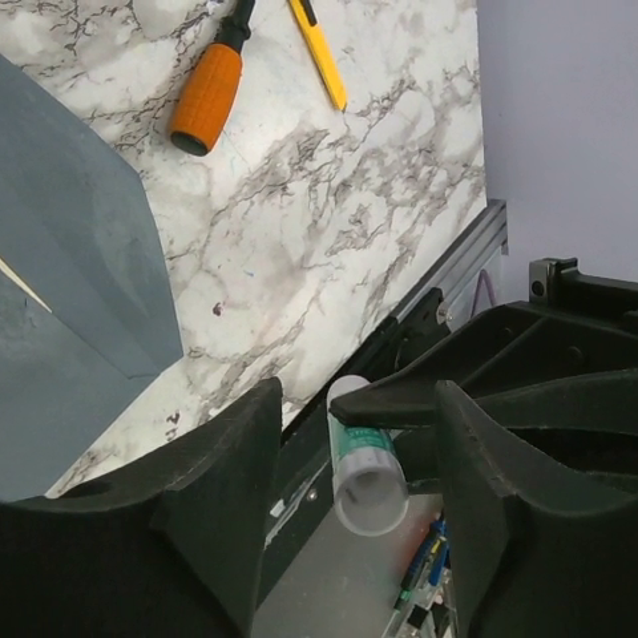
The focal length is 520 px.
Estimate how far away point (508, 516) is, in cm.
6.3
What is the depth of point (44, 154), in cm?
24.9
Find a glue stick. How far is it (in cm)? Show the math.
Position in the image: (367, 485)
Opposite edges: (331, 460), (394, 451)
Size in the image = sqrt((394 - 331)^2 + (460 - 451)^2) = 64 px
Real size: about 1.8 cm
Depth = focal length * real size / size in the image = 520 * 1.8 / 64 = 14.6 cm
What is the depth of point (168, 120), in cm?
30.2
